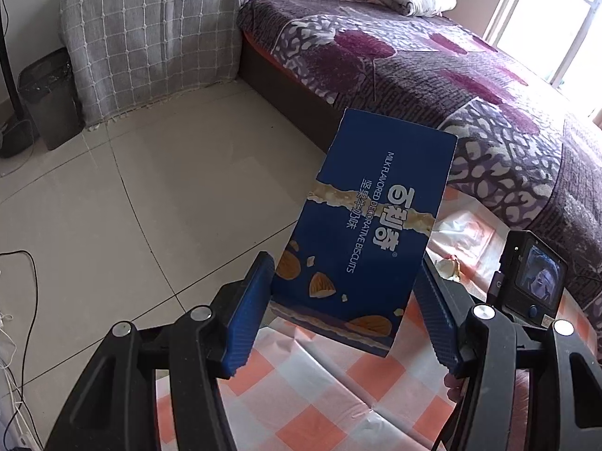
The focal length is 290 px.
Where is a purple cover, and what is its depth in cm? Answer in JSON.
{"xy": [538, 165], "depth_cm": 54.6}
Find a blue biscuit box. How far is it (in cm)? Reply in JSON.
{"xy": [349, 263], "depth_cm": 10.7}
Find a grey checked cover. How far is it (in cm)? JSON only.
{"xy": [147, 32], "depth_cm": 67.0}
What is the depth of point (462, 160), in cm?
57.8
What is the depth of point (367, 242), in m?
0.109
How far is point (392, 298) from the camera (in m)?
0.100
